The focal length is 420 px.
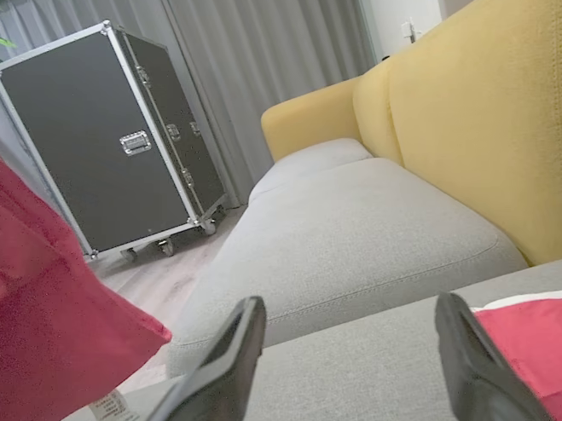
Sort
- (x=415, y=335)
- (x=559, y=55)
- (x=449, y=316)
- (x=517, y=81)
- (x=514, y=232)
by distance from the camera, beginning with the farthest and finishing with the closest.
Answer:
(x=514, y=232) → (x=517, y=81) → (x=559, y=55) → (x=415, y=335) → (x=449, y=316)

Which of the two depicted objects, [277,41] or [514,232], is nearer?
[514,232]

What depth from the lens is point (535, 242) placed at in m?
0.549

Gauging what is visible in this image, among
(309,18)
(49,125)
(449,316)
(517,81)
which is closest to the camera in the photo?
(449,316)

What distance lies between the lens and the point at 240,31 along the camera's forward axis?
3487 mm

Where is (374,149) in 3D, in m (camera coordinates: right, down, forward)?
(0.447, -0.290, 2.028)

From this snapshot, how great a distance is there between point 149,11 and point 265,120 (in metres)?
1.411

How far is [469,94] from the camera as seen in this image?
2.232 feet

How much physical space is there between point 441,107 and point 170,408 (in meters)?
0.894

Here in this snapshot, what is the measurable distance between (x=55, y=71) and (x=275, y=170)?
1291 mm

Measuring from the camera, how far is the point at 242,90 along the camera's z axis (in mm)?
3568

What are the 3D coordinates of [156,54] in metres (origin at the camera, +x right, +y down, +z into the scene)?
(-0.795, -1.004, 3.062)

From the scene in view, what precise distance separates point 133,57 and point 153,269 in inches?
46.92

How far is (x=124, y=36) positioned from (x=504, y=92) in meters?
2.482

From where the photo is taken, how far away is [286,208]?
3.494 feet

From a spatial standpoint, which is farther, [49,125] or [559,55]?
[49,125]

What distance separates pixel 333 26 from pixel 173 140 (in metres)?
1.565

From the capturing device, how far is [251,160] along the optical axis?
12.034ft

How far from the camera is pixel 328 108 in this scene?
8.843 feet

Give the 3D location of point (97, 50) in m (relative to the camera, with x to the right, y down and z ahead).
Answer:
(-0.945, -0.822, 2.492)

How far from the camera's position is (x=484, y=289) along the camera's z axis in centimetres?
38.7

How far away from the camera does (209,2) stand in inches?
136.65

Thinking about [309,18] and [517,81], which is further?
[309,18]
